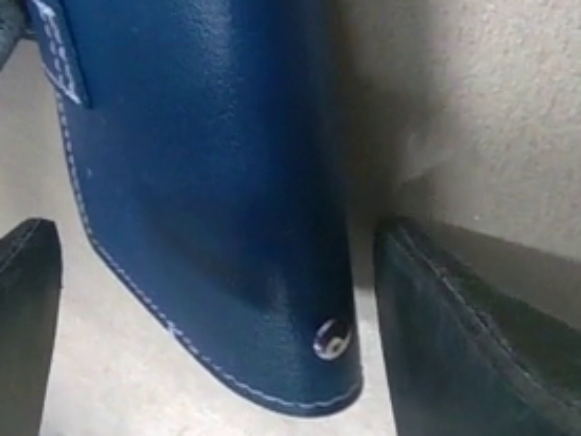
Prompt: How far does the point at (283, 17) lie from the point of view of this shot? I need it in inches. Number only.
Response: 4.6

Prompt: Is the point at (333, 83) less than 7 inches out from the lens?
Response: yes

Prompt: Looking at this photo, is the point at (85, 194) farther from the camera than the point at (28, 361)?
Response: yes

Prompt: please estimate depth for the point at (548, 426)
I need it in inches. Number only.
Response: 2.9

